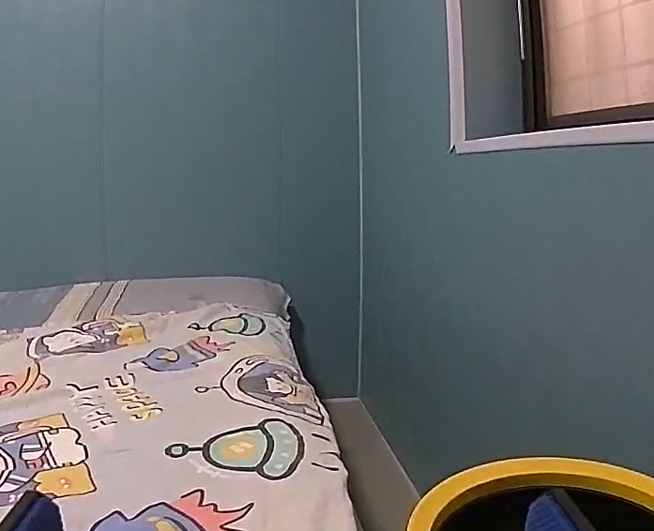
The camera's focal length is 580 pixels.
Going straight from the narrow floor strip at (x=378, y=471) to the bedspread at (x=73, y=471) covers 108.3 cm.
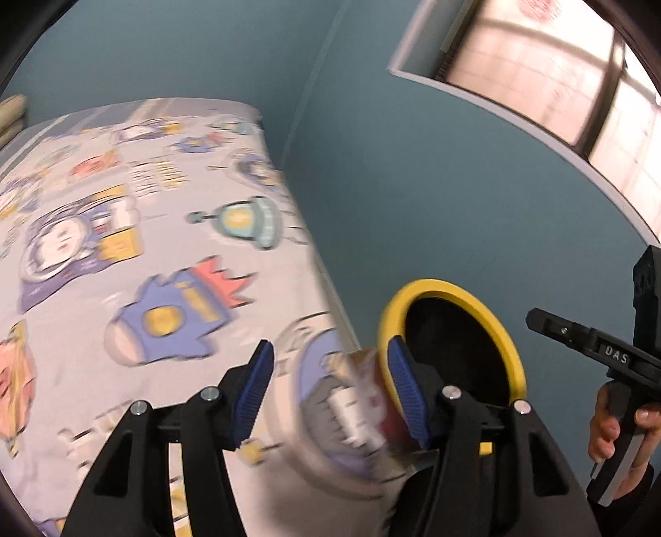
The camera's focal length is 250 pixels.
Going straight from the bed at (x=124, y=248) to the surface at (x=130, y=359) covers 18.8 cm.
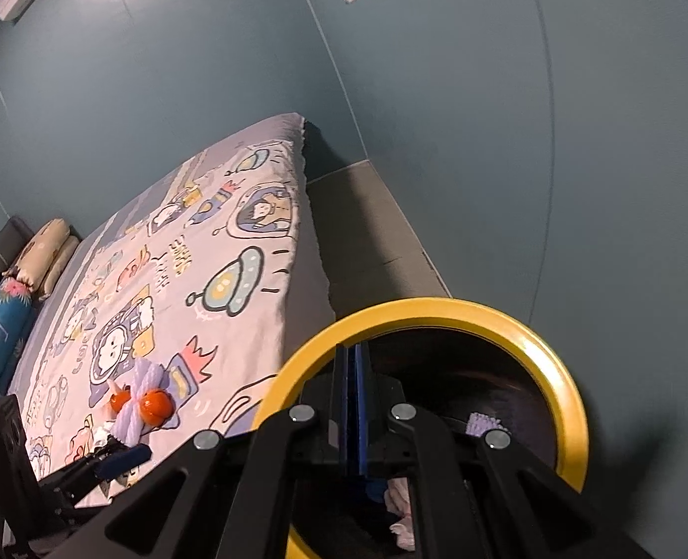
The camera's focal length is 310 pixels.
Going straight from the surface at (x=567, y=166) to the surface at (x=422, y=295) covers 76.5 cm.
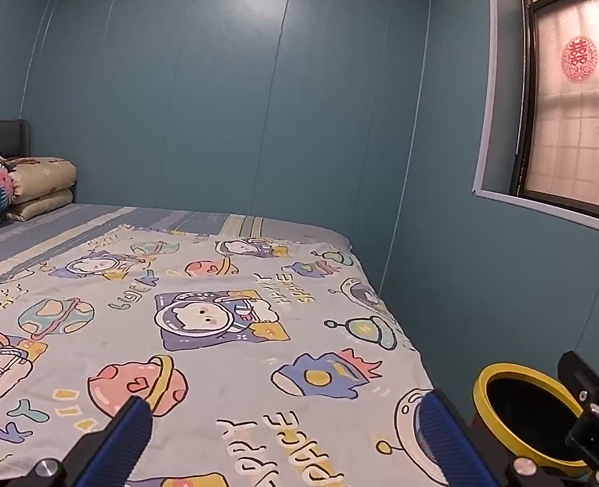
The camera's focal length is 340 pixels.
Going straight from the surface at (x=113, y=274) to the cartoon bedspread at (x=155, y=347) covers 37.5 cm.
